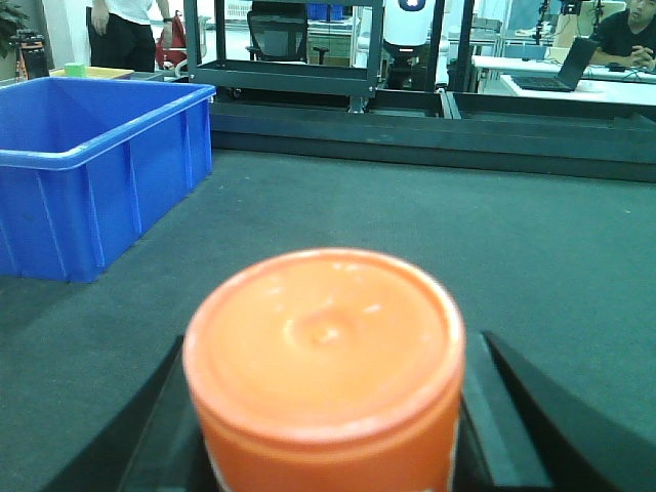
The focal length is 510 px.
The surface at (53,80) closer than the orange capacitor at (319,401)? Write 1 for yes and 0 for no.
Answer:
0
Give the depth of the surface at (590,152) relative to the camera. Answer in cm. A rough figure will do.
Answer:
Approx. 103 cm
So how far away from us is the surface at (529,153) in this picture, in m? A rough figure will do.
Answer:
Approx. 1.05 m
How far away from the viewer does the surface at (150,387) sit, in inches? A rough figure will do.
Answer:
Approx. 4 in
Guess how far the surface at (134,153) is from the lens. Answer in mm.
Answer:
Approx. 703 mm
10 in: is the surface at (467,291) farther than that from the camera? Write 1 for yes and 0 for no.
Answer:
1
